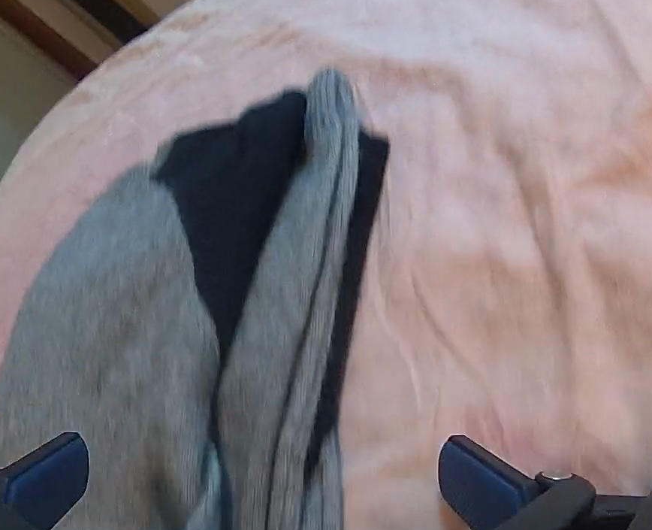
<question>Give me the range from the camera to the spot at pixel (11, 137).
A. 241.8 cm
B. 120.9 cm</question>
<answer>B</answer>
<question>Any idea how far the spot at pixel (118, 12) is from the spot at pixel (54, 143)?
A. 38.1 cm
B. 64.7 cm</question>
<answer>B</answer>
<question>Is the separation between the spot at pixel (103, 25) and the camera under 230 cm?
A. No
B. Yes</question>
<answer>B</answer>
